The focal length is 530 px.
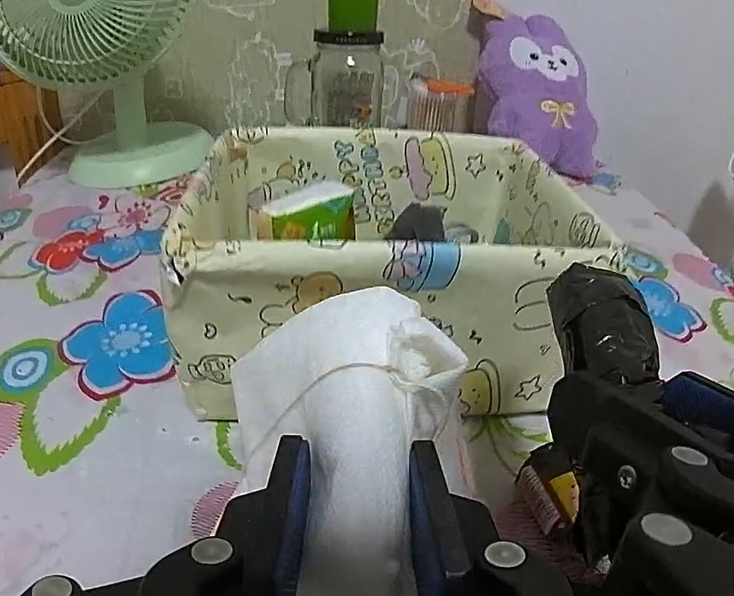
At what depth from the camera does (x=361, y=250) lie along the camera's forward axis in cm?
19.0

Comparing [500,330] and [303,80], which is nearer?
[500,330]

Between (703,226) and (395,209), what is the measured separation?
2.469ft

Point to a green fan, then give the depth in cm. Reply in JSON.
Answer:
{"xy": [89, 1], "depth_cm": 33.7}

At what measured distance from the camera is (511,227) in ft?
1.05

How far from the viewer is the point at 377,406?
0.11m

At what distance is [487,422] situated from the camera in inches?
9.87

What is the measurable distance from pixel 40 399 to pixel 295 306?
0.16m

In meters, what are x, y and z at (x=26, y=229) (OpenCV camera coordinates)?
(-0.306, -0.065, 0.401)

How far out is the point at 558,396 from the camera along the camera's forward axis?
0.12m

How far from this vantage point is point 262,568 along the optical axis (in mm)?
71

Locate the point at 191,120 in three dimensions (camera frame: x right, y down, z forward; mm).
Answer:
(-226, -231, 629)

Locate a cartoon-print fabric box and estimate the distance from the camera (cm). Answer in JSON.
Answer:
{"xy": [260, 317], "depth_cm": 20.4}

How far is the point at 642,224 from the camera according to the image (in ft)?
1.55

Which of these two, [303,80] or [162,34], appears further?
[303,80]

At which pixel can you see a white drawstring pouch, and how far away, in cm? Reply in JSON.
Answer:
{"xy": [354, 394], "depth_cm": 11.6}

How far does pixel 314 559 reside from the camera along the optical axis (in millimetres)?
97

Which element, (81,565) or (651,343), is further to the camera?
(81,565)

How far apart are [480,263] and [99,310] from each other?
24.4 centimetres

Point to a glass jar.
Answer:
(346, 78)

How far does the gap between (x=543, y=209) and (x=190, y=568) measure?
26.0cm
